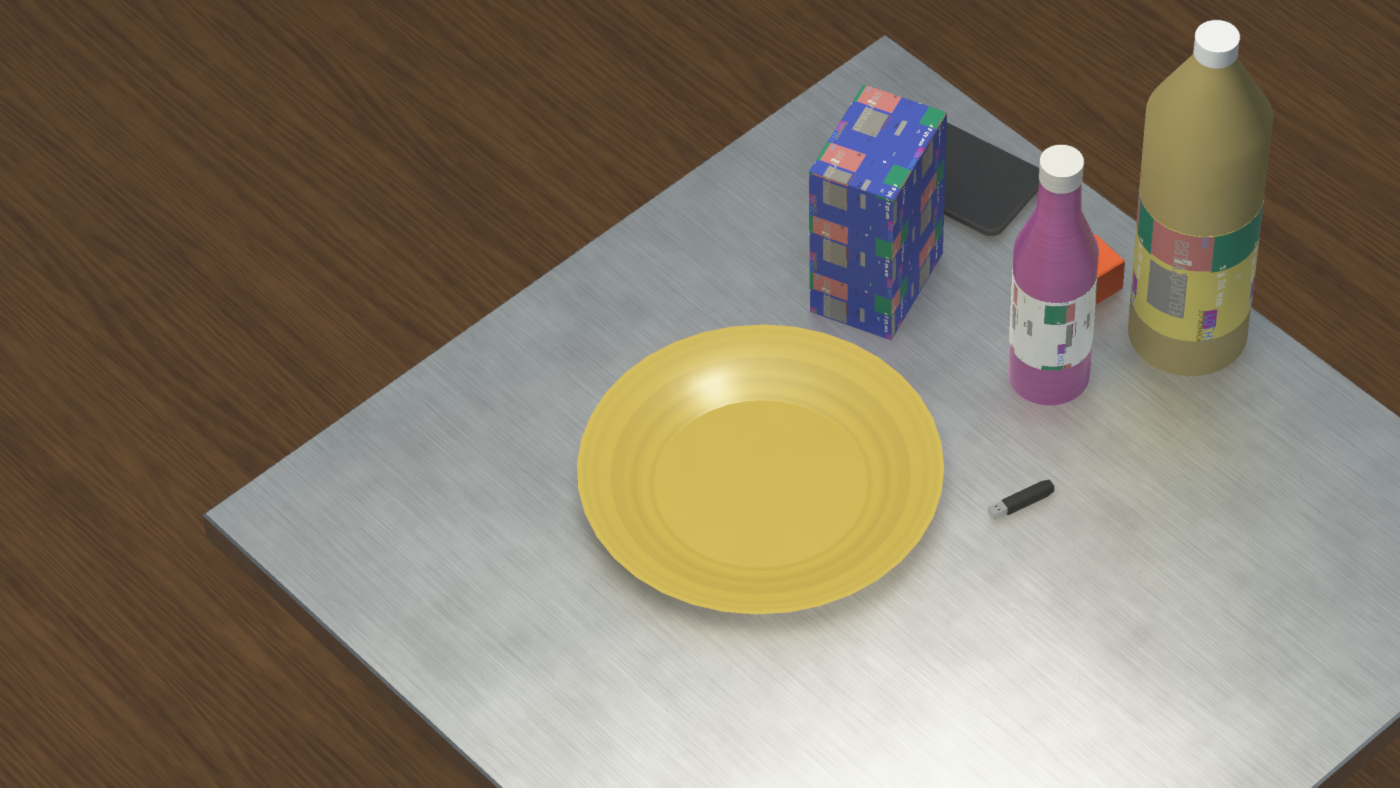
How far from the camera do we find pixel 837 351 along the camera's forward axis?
3055 millimetres

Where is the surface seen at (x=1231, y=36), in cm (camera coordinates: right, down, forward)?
(36.0, -24.2, 284.4)

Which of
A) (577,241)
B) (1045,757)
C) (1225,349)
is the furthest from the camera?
(577,241)

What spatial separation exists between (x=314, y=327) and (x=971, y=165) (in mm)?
1296

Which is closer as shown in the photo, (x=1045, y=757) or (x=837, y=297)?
(x=1045, y=757)

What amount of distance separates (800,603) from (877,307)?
0.871 ft

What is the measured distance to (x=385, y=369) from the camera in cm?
428.8

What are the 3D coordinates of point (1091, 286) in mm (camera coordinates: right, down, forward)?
(276, -76, 2962)

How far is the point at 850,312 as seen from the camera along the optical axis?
3.08 metres

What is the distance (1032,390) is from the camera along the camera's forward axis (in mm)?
3037

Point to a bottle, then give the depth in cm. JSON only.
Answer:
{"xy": [1200, 209], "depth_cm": 291.7}

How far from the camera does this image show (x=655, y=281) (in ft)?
10.27

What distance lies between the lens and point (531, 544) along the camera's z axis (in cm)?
297.8

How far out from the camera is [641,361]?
3.05 meters

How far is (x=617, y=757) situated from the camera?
286.2cm

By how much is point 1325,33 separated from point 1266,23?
65 millimetres

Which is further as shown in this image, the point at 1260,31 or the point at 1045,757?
the point at 1260,31

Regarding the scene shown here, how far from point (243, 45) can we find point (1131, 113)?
96.8 centimetres
